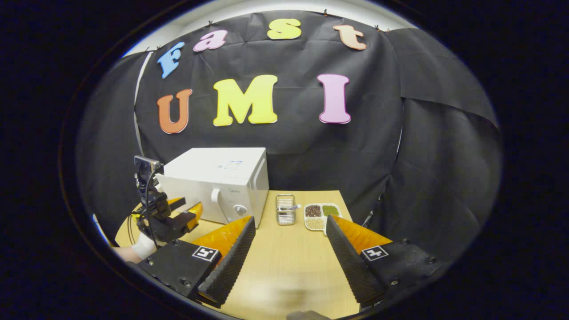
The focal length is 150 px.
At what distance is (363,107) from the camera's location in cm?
68.6

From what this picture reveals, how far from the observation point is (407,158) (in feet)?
2.192

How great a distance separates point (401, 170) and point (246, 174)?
96.4cm

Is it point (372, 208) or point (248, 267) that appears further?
point (372, 208)

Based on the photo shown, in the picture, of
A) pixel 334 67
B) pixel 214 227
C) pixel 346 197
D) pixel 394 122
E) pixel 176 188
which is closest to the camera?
pixel 176 188

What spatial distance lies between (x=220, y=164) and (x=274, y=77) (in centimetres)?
57.9

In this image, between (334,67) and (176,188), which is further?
(334,67)

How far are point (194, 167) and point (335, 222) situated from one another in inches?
20.83

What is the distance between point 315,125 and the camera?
740mm

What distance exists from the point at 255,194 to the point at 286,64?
2.515 feet

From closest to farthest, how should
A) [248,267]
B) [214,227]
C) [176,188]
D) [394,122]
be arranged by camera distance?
[248,267]
[176,188]
[214,227]
[394,122]

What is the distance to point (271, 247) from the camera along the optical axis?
0.419m

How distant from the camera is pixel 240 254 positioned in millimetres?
86

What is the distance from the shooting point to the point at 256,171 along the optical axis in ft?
1.687

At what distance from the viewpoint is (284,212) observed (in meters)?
0.527

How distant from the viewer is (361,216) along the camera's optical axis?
1081 millimetres

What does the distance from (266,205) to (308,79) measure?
30.49 inches

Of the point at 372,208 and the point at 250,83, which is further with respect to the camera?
the point at 372,208

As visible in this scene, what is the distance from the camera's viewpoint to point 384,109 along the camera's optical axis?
0.675m

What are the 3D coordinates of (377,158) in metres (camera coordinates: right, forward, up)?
(0.619, 0.814, 0.042)

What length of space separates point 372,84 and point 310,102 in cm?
45.0

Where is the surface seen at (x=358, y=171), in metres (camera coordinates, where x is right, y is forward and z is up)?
(0.480, 0.857, -0.056)

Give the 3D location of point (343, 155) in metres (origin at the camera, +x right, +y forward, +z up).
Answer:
(0.349, 0.811, 0.056)
